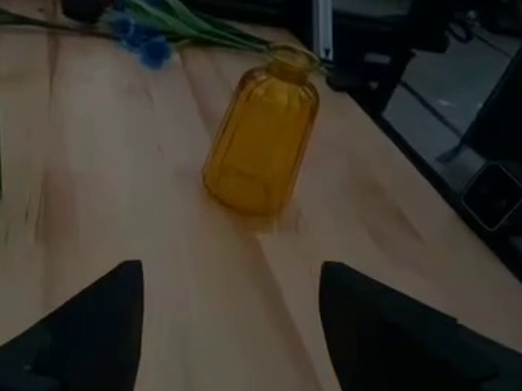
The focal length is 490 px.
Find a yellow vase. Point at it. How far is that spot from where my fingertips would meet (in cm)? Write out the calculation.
Where the fingertips would meet: at (237, 287), depth ≈ 11.0 cm
Yellow vase: at (251, 170), depth ≈ 32.9 cm
Ahead = object depth - fingertip depth = 32.9 - 11.0 = 21.9 cm
Right of the fingertips ≈ 3.0 cm
Down from the fingertips ≈ -4.1 cm
Distance = sqrt(ahead^2 + right^2 + down^2) = sqrt(21.9^2 + 3.0^2 + (-4.1)^2) = 22.5 cm
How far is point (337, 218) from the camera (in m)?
0.368
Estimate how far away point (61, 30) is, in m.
0.529
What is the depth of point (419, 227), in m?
0.381
